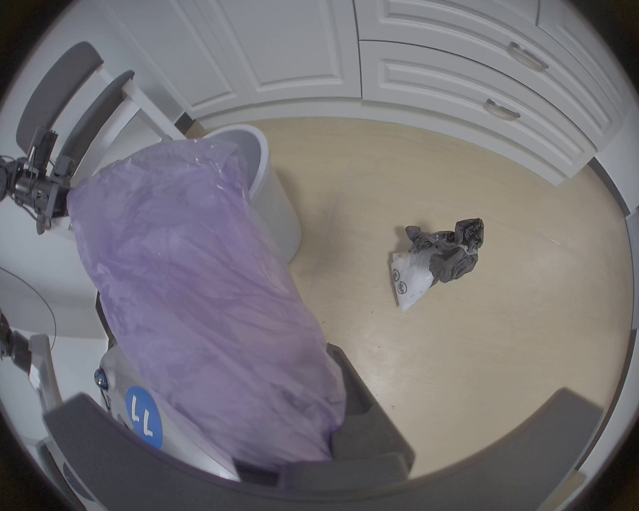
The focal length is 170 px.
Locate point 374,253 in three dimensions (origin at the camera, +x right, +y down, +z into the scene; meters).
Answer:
(0.120, -0.004, 0.374)

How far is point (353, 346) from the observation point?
331 millimetres

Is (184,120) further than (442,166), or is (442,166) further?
(184,120)

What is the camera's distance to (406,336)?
0.315m

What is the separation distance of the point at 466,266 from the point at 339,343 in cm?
27.0

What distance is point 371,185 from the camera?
16.47 inches

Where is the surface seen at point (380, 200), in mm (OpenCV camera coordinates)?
(148, -135, 403)

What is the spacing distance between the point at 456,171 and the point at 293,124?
55.6cm

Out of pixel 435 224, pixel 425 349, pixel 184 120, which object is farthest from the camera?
pixel 184 120

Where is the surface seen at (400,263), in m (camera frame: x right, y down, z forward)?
(0.154, 0.015, 0.316)

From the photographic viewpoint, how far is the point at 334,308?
0.360 meters

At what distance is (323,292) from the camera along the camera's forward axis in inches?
14.68

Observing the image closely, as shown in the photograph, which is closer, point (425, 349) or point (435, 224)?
point (425, 349)

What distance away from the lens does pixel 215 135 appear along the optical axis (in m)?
0.234

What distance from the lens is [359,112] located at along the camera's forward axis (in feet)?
1.529

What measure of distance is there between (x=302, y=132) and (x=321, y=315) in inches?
22.43

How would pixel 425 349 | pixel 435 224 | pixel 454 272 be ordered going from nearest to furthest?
pixel 454 272
pixel 425 349
pixel 435 224

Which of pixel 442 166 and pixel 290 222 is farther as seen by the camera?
pixel 442 166

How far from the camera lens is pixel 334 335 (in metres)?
0.344

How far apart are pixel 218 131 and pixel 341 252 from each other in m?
0.338

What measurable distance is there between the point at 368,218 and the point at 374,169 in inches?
5.95

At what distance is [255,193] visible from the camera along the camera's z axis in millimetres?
174

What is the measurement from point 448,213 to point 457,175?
0.136 meters
